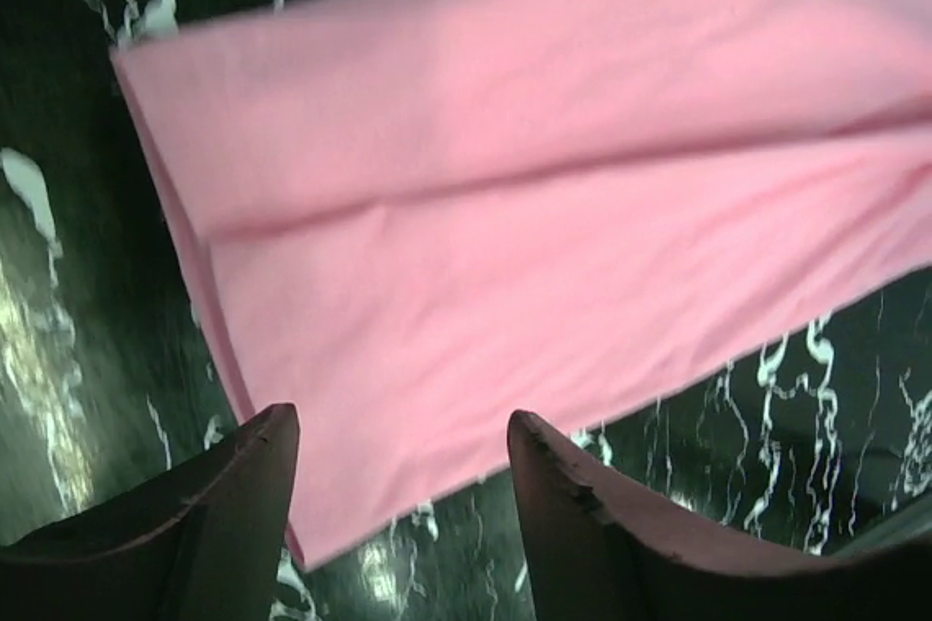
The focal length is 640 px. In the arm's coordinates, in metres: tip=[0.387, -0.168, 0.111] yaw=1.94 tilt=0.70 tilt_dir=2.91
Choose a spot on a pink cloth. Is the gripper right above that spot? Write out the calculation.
Pink cloth: pixel (545, 178)
Where the gripper would land: (293, 321)
Offset right in the image: about 0.103 m
Offset up in the image: about 0.049 m
Image right, in the arm's axes = (cos(yaw), sin(yaw)) = (cos(1.94), sin(1.94)) = (-0.361, 0.933)
Image up, in the arm's axes = (-sin(yaw), cos(yaw)) = (-0.933, -0.361)
Move = offset right * image right + offset up * image up = 0.103 * (-0.361, 0.933) + 0.049 * (-0.933, -0.361) = (-0.083, 0.078) m
Target = tip + move = (0.387, -0.168) + (-0.083, 0.078) = (0.304, -0.090) m
Length of the move = sqrt((-0.083)^2 + 0.078^2) = 0.114 m
Lined up (within 0.02 m)? 0.114 >= 0.02, so no
